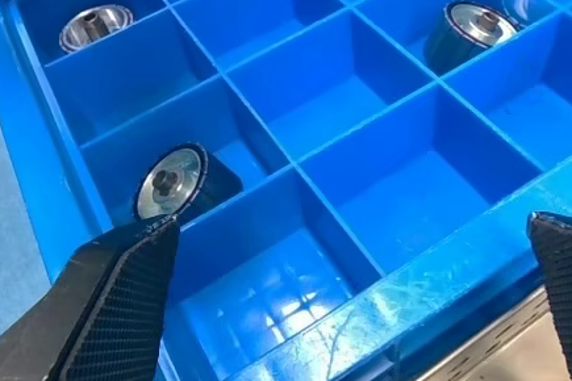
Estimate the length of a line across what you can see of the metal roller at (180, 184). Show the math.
Real size ≈ 3.6 cm
Edges: (134, 211), (221, 162)
Size in the image = √((221 - 134)² + (211 - 162)²) = 100 px
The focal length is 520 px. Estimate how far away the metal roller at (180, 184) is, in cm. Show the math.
Distance from the camera = focal length · real size / size in the image = 520 · 3.6 / 100 = 18.7 cm
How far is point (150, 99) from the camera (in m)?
0.237
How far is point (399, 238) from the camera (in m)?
0.184
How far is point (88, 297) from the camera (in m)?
0.068
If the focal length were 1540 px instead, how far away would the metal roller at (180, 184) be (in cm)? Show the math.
Distance from the camera = focal length · real size / size in the image = 1540 · 3.6 / 100 = 55.4 cm
